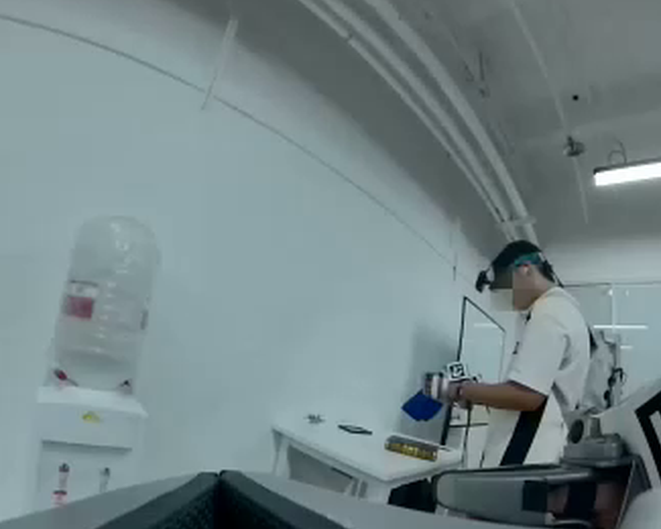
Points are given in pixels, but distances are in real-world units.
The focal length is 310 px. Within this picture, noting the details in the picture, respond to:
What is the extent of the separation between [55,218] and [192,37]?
1.14 m

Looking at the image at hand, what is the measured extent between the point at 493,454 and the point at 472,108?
306.9cm

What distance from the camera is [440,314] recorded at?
8.757 ft

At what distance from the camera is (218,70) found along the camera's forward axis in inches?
53.48

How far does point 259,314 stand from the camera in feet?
4.31

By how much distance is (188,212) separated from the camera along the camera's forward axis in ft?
3.71

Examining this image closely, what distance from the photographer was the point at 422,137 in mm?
2730

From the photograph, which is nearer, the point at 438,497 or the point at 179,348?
the point at 438,497

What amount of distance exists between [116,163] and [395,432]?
227.1 centimetres

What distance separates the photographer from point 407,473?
3.329 feet

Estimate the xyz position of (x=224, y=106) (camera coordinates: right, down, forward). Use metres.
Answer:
(-0.454, -0.769, 1.356)

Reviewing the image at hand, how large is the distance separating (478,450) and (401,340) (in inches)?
69.27

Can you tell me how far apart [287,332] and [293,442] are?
0.50 m

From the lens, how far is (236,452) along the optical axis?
1.12m

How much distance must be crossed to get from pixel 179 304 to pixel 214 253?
0.860 ft

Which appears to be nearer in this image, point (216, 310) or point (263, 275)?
point (216, 310)

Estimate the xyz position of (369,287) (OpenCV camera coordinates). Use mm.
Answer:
(236, 139, 1940)

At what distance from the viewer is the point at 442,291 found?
2734 mm

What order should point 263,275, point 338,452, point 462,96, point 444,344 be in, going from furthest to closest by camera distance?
point 444,344 → point 462,96 → point 263,275 → point 338,452

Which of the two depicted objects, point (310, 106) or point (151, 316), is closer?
point (151, 316)

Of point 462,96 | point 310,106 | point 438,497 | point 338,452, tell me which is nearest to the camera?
point 438,497

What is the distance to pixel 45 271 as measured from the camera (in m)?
0.70

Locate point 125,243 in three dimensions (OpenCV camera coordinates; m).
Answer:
(-0.527, -0.073, 0.687)
